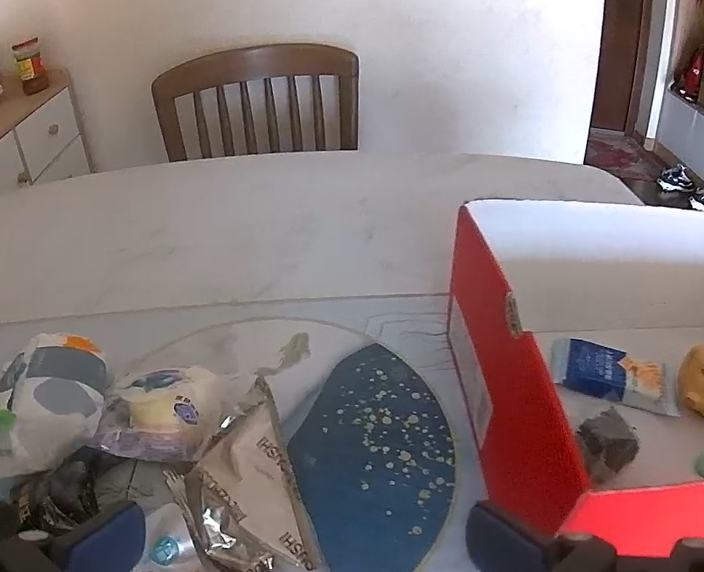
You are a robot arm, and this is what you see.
Determine whether the surface at (424, 475) is positioned farther from the camera than the red box at (510, 436).
=> Yes
Depth of the surface at (352, 463) from the viewer? Answer in m.
=> Approximately 0.29m
What is the depth value of the crinkled silver wrapper at (248, 465)? Answer in m.
=> Approximately 0.23m
Which is further off, the surface at (673, 146) or the surface at (47, 151)?
=> The surface at (673, 146)
Need the closer of the surface at (625, 54) and the surface at (32, 461) to the camera.
=> The surface at (32, 461)
the depth at the surface at (571, 420)? Answer in m.
=> Approximately 0.30m
